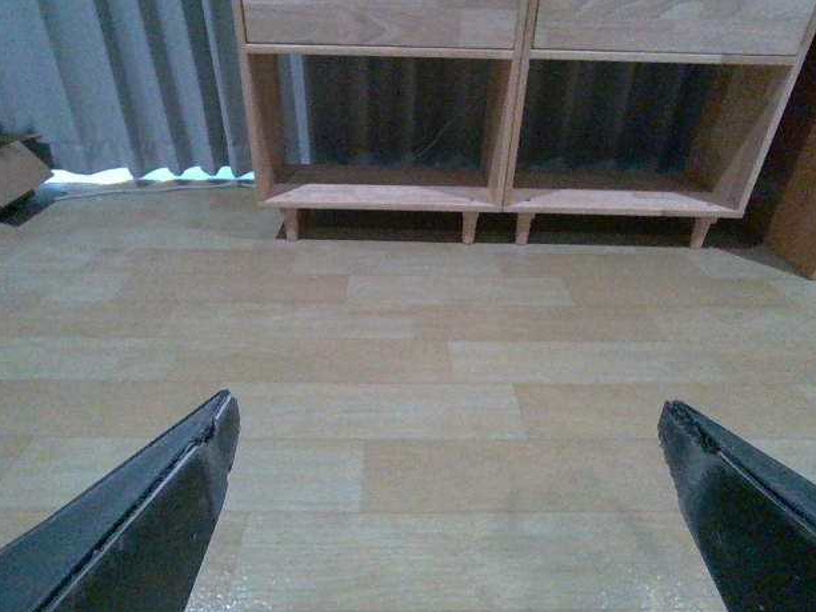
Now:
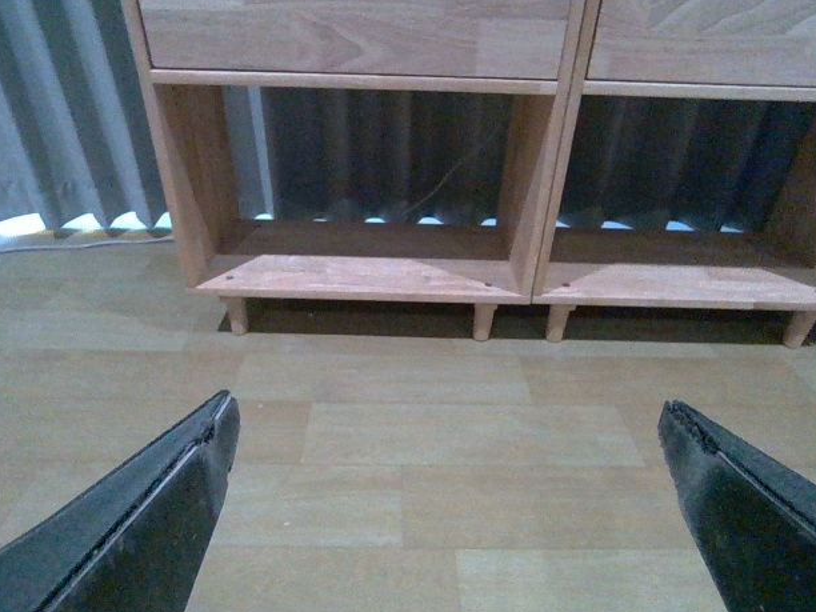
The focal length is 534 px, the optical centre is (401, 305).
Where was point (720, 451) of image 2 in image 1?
on the gripper
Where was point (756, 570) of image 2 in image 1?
on the gripper
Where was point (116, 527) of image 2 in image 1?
on the gripper
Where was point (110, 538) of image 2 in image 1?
on the gripper
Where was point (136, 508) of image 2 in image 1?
on the gripper
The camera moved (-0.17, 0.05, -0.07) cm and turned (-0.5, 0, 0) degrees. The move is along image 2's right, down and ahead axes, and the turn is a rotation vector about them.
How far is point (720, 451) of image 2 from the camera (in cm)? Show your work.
Same point in image 1: it moves with the camera, so can't triangulate
Estimated depth ≈ 8.4 cm
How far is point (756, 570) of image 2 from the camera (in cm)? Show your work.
Same point in image 1: it moves with the camera, so can't triangulate
Estimated depth ≈ 7.8 cm
